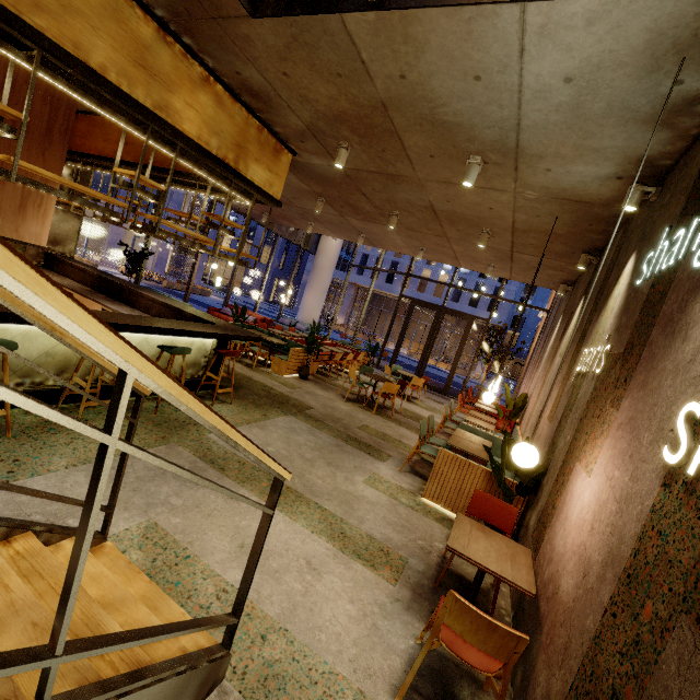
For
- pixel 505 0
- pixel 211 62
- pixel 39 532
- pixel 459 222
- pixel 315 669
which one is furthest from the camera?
pixel 459 222

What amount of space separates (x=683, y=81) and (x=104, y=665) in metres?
4.97

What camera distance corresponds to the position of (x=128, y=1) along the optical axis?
360 centimetres

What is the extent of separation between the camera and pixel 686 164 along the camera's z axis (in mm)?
3152

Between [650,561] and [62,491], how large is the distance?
4.04m

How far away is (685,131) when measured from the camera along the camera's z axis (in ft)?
10.0

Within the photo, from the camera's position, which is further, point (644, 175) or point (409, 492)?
point (409, 492)

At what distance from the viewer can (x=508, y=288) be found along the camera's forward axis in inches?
1428

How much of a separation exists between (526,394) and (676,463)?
814 cm

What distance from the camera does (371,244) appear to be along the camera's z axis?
39.9 ft

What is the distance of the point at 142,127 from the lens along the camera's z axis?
14.0 feet

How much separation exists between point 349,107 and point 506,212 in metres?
3.16

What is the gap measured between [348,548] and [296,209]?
961 cm

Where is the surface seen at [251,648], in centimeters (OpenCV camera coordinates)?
(-63, 190, 223)

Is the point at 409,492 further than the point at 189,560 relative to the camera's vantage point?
Yes

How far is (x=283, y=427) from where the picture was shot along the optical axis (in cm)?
595

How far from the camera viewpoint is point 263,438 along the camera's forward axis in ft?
17.3

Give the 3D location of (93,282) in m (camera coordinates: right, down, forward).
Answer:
(-6.02, -1.58, 8.22)

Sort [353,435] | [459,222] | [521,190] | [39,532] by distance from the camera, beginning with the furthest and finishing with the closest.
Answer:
1. [459,222]
2. [353,435]
3. [521,190]
4. [39,532]

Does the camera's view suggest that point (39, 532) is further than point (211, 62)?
No

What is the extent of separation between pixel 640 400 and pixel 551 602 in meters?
1.49

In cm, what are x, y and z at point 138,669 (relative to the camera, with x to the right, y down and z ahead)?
(-86, 129, 142)

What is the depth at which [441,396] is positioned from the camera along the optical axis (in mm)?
14641
